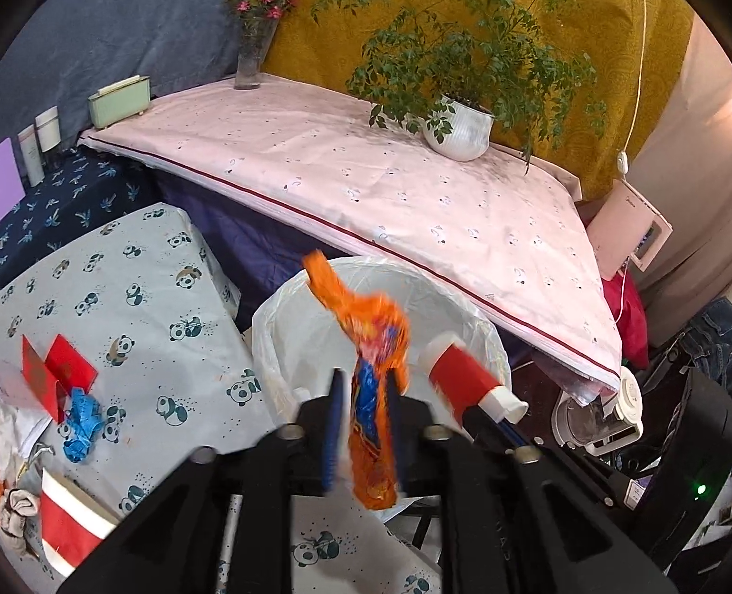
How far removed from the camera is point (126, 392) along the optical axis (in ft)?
0.612

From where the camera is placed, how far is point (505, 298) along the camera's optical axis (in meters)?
0.322

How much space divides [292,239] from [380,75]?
0.411 meters

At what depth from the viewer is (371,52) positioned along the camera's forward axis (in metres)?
0.476

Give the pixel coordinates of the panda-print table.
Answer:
(149, 296)

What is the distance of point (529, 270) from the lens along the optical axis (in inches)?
14.63

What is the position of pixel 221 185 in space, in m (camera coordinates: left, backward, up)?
(0.209, -0.366, 0.162)

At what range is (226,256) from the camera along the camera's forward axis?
2.328 ft

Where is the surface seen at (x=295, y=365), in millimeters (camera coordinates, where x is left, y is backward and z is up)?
(99, -398, -97)

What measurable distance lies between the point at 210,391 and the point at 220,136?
0.492 m

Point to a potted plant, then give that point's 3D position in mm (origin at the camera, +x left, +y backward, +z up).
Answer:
(458,130), at (-198, -528, 356)

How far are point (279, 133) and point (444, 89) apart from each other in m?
0.390

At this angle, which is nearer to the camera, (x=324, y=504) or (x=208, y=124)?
(x=324, y=504)

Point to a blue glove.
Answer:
[83,419]

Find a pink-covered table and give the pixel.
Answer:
[411, 182]

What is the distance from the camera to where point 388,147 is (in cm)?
54.7

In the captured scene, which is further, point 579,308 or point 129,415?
point 579,308

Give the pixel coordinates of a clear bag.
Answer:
(278,334)

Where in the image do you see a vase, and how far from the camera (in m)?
(249, 63), 0.702 m

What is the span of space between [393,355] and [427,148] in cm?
62.5

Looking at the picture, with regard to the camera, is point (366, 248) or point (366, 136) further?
point (366, 136)

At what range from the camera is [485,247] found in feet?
1.244

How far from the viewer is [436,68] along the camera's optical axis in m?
0.487
